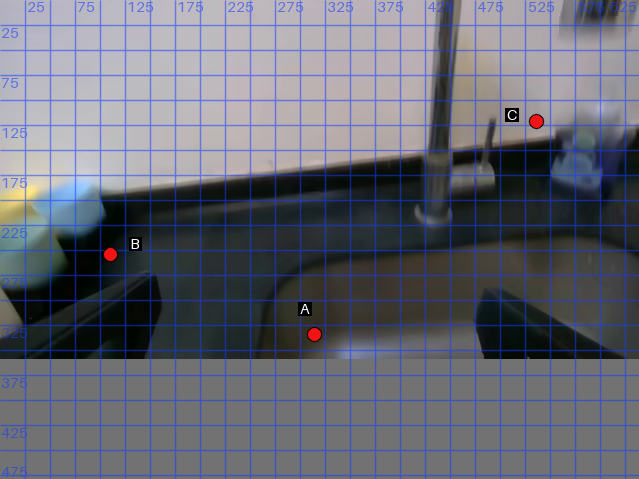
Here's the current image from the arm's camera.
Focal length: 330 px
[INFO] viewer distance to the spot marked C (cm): 51.6
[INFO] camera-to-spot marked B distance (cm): 48.0
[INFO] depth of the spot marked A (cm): 43.1
